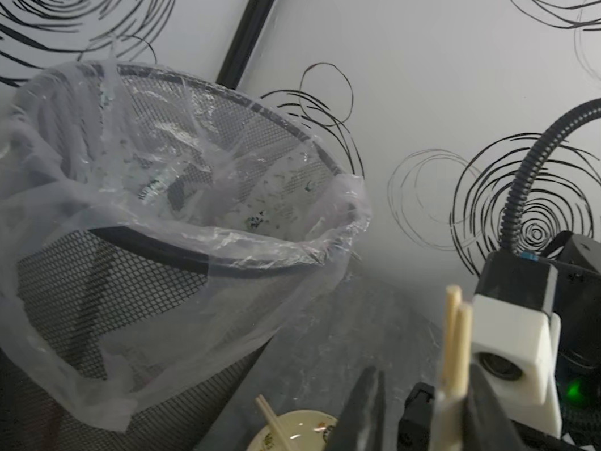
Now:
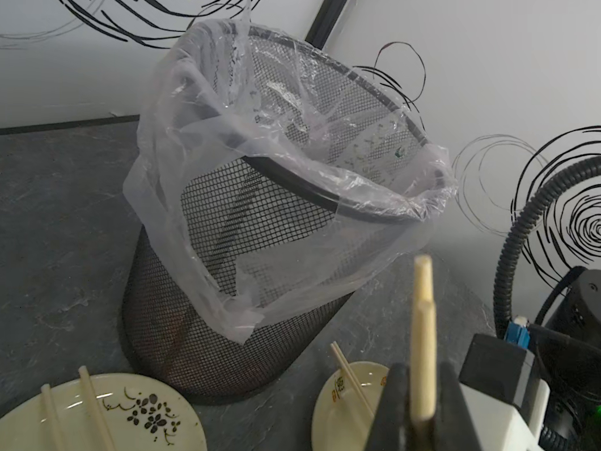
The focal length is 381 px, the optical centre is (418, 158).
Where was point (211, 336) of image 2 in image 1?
[85, 427]
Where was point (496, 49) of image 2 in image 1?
[421, 65]
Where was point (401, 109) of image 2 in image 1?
[312, 138]
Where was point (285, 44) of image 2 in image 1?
[172, 81]
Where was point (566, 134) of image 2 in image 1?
[494, 144]
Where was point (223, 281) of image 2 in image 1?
[92, 364]
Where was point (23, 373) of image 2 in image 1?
out of view
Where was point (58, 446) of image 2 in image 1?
out of view
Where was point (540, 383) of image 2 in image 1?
moved
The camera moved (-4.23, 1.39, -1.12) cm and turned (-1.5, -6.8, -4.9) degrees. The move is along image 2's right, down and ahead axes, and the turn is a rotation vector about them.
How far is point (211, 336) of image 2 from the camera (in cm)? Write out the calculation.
In image 1: (85, 427)
Lens distortion: small, but non-square pixels can throw off triangulation
Depth by eye ≈ 30.1 cm
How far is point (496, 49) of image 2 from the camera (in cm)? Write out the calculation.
In image 1: (421, 65)
Lens distortion: small, but non-square pixels can throw off triangulation
Depth by eye ≈ 70.9 cm
